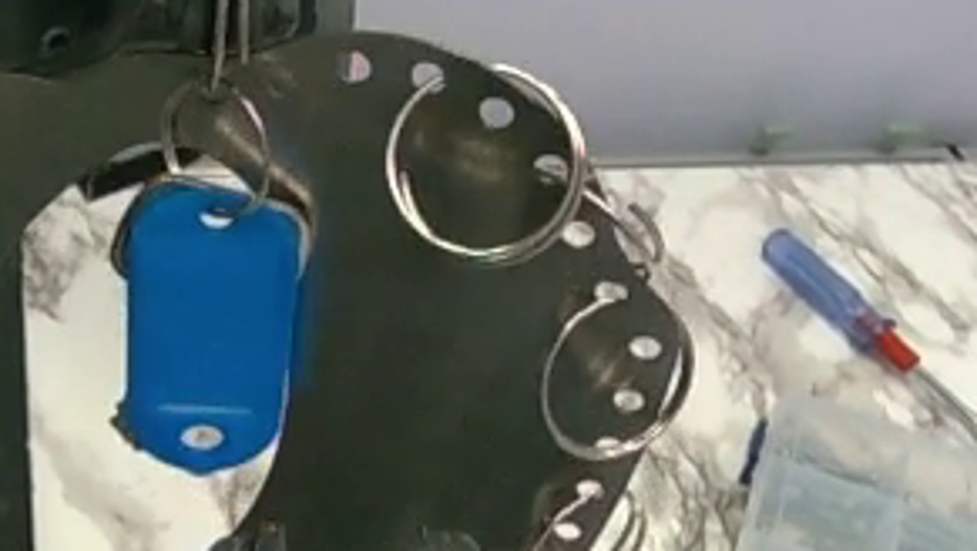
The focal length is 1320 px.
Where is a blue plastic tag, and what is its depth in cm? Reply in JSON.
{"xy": [213, 327], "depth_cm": 15.8}
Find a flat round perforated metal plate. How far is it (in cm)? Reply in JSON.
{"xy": [438, 421], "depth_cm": 16.2}
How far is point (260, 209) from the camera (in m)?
0.154
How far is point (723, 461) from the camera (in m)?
0.678
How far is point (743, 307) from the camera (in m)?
0.768
